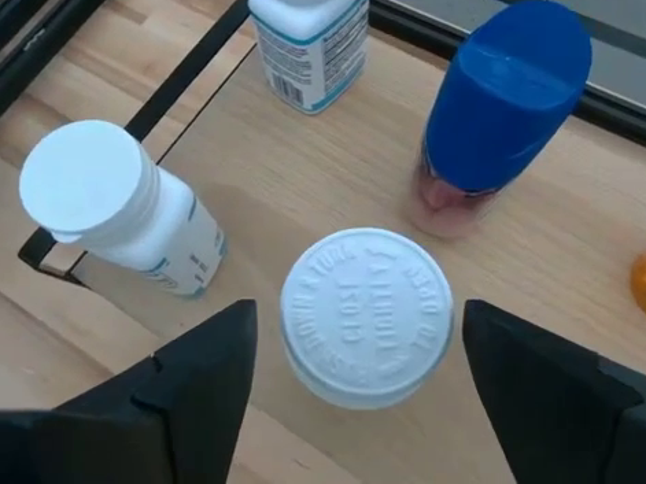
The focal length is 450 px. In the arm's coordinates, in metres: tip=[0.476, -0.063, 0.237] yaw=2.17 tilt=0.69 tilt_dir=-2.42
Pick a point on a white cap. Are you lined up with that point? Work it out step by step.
White cap: at (366, 318)
Spot straight below the gripper: (365, 315)
Gap right in the image ≈ 0.001 m
Gap up in the image ≈ -0.001 m
Image right, in the arm's axes = (cos(yaw), sin(yaw)) = (cos(2.17), sin(2.17)) = (-0.564, 0.826)
Image up, in the arm's axes = (-sin(yaw), cos(yaw)) = (-0.826, -0.564)
Move = gap right × image right + gap up × image up = 0.001 × (-0.564, 0.826) + (-0.001) × (-0.826, -0.564) = (0.000, 0.001) m
Goal = tip + move = (0.476, -0.063) + (0.000, 0.001) = (0.476, -0.062) m
Distance to move = √(0.000² + 0.001²) = 0.001 m
Lined up (within 0.02 m)? 0.001 < 0.02, so yes
